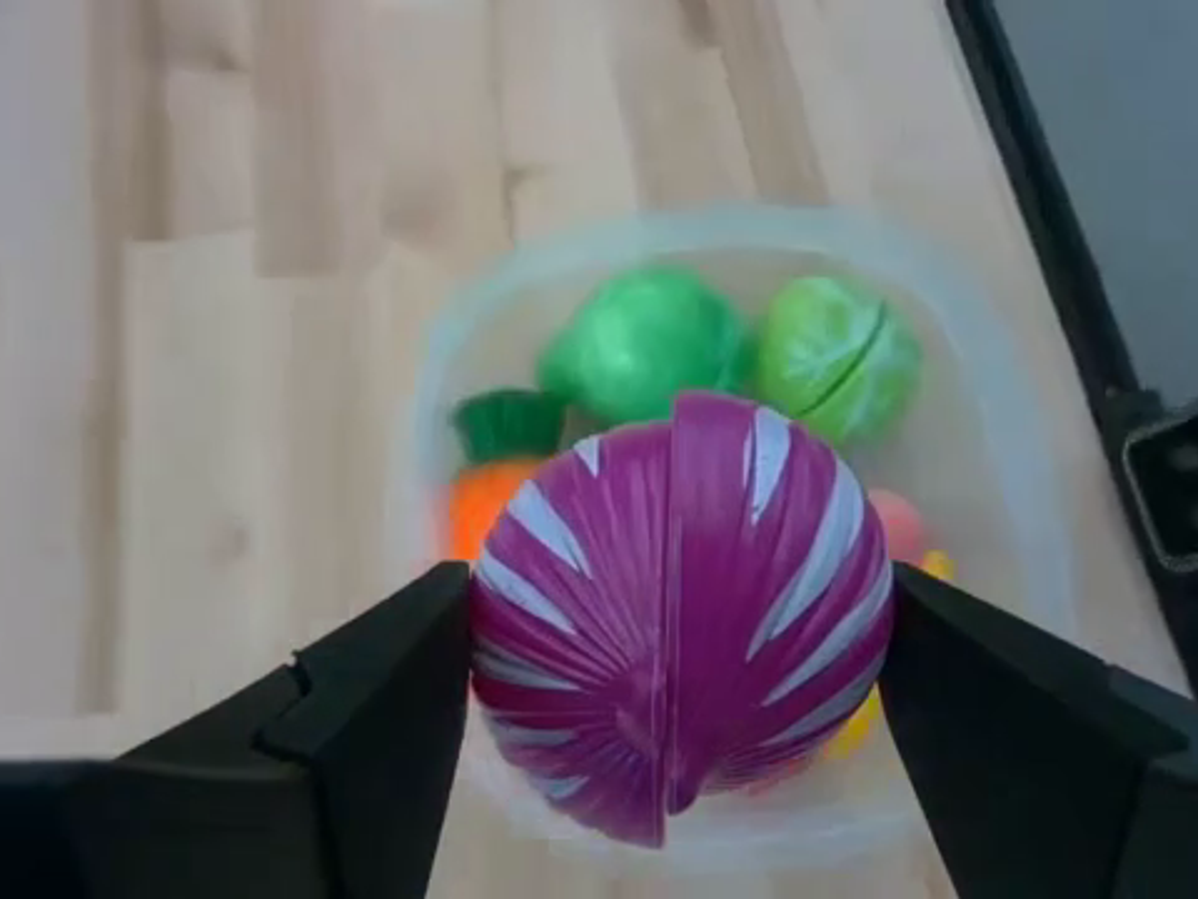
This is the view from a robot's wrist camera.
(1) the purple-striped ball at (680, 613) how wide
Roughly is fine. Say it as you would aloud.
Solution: five centimetres
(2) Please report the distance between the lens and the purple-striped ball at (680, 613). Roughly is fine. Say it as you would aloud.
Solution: nine centimetres
